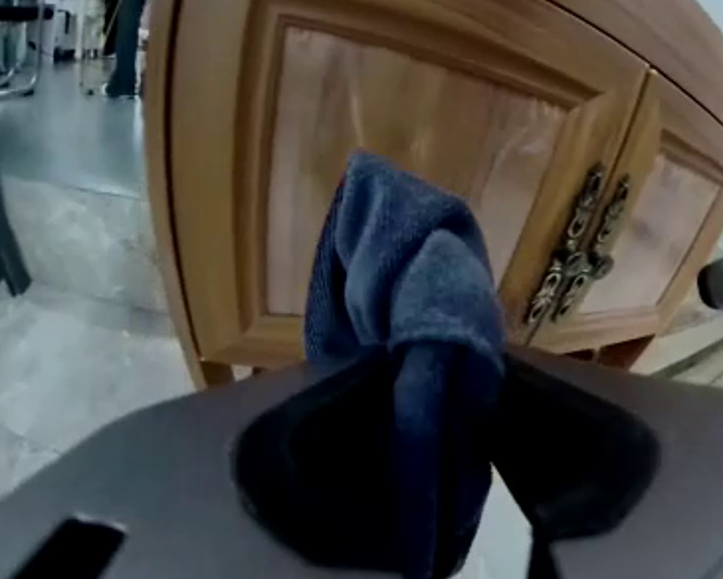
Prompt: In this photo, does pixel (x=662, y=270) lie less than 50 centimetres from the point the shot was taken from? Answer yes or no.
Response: yes

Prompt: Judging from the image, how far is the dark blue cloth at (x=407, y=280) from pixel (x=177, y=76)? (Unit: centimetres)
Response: 14.0 centimetres

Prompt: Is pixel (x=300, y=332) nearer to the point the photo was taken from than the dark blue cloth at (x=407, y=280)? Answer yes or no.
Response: no

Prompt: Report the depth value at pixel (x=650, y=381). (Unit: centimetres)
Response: 4.9 centimetres

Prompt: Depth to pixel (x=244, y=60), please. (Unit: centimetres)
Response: 11.0 centimetres

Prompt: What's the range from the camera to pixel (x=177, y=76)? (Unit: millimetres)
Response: 111 millimetres

